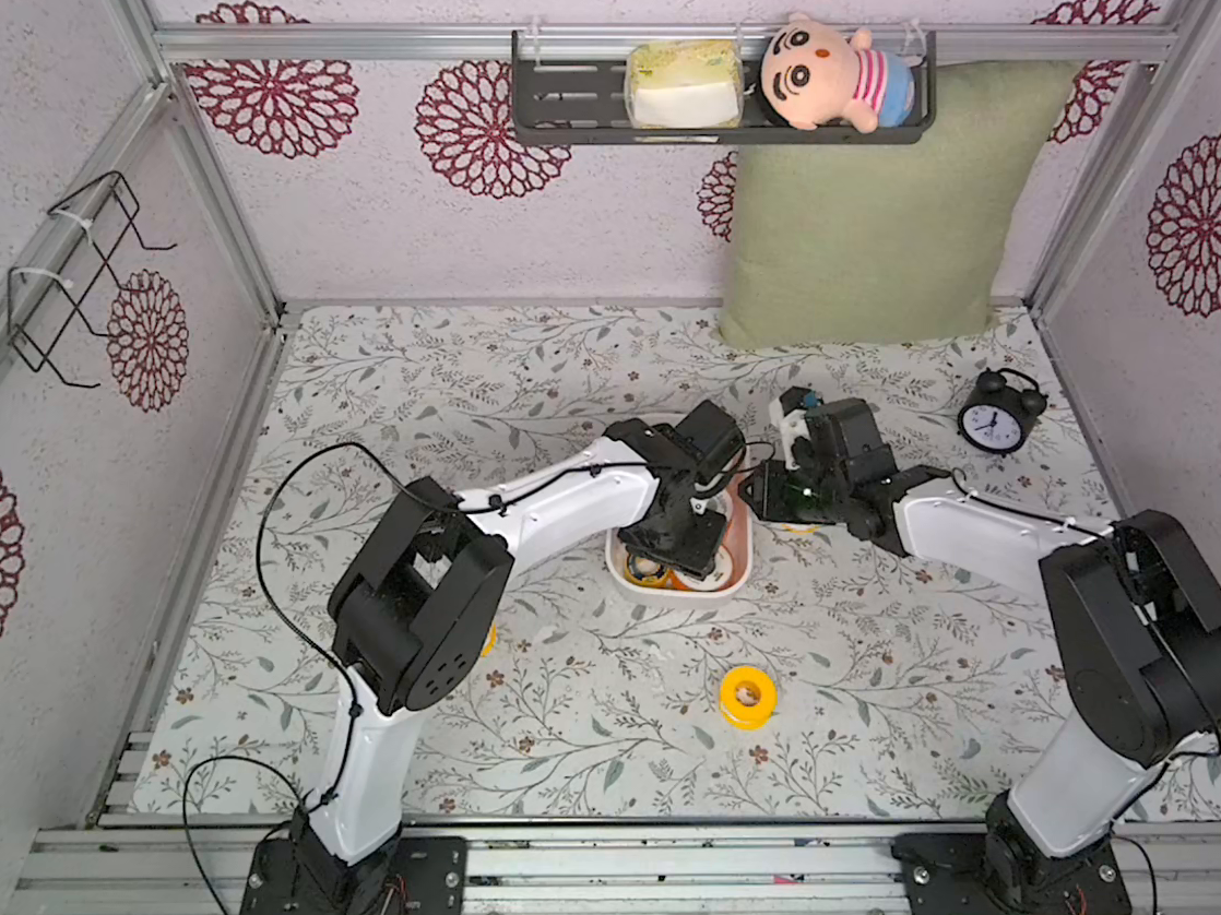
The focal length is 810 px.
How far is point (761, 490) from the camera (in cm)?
85.3
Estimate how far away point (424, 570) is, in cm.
57.1
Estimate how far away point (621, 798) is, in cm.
80.4
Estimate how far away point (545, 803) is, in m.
0.806
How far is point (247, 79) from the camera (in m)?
0.999
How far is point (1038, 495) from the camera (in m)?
1.028
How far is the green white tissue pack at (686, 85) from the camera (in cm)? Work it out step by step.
Edge pixels: (627, 85), (744, 85)
Physical size ≈ 13.1 cm
Size in pixels = 744 − 627 = 117 px
Distance = focal length × physical size / size in pixels = 810 × 13.1 / 117 = 90.7 cm
